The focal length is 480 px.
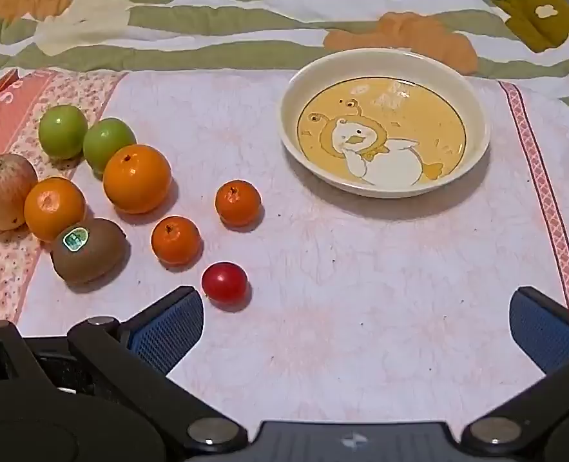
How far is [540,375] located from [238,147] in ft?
1.084

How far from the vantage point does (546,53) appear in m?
0.776

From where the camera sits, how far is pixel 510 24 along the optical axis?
850 millimetres

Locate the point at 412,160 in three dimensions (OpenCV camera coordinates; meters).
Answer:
(0.115, -0.063, 0.423)

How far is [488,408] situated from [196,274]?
240mm

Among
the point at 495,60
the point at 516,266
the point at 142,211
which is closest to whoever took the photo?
the point at 516,266

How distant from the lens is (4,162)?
0.385m

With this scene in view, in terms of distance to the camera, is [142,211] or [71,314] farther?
[142,211]

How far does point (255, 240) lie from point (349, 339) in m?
0.114

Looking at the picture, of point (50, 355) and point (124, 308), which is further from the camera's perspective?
point (124, 308)

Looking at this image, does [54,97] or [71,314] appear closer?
[71,314]

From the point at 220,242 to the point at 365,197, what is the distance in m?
0.128

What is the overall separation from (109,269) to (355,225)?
0.674 ft

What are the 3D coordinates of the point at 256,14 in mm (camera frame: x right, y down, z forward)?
(-65, -431, 899)

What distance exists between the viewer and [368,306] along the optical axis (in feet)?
1.151

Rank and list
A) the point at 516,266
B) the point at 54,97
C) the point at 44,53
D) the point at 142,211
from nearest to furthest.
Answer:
the point at 516,266 < the point at 142,211 < the point at 54,97 < the point at 44,53

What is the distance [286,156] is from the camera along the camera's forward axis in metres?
0.442

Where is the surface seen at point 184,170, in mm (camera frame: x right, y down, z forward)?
(-94, -55, 444)

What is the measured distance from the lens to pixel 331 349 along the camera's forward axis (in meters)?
0.334

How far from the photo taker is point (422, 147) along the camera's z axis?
430 mm

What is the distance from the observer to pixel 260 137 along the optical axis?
459mm

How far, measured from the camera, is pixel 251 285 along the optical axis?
1.211 ft

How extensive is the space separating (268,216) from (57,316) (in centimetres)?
20.0
